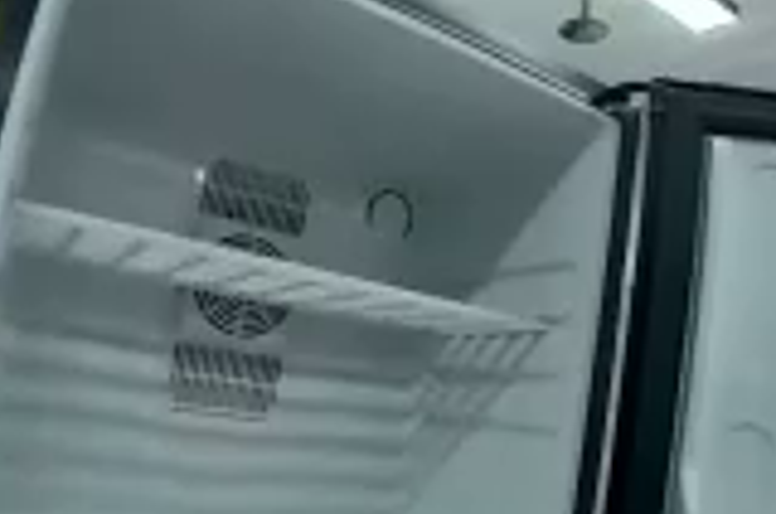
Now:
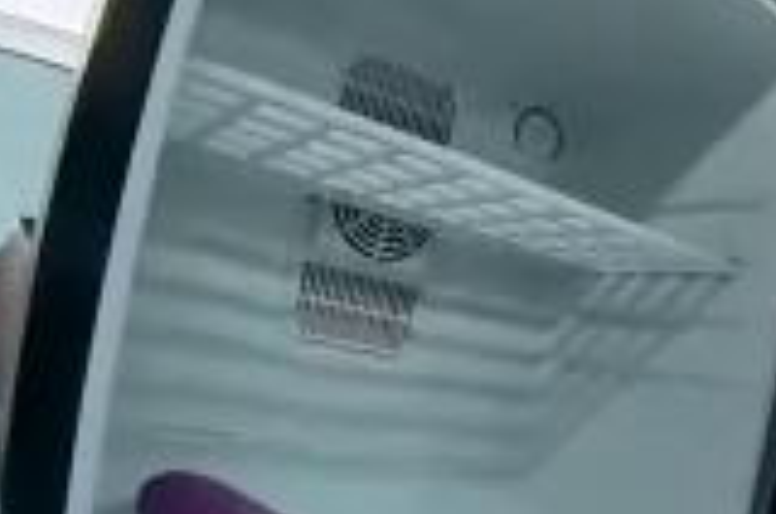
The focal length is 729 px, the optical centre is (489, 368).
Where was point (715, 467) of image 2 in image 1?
[539, 504]
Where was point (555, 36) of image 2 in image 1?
[381, 131]
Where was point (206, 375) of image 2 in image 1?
[87, 444]
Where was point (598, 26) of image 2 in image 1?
[413, 121]
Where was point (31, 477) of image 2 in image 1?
out of view
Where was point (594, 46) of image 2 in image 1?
[416, 137]
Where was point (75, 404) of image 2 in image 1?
out of view
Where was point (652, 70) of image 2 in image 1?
[473, 153]
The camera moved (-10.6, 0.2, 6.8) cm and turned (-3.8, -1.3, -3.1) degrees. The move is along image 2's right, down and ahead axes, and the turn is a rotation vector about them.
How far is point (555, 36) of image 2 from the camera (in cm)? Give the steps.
Match in image 1: (381, 131)
Lens distortion: too large to triangulate
Estimated depth ~ 47.6 cm
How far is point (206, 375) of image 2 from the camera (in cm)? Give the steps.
Match in image 1: (87, 444)
Lens distortion: too large to triangulate
Estimated depth ~ 45.0 cm
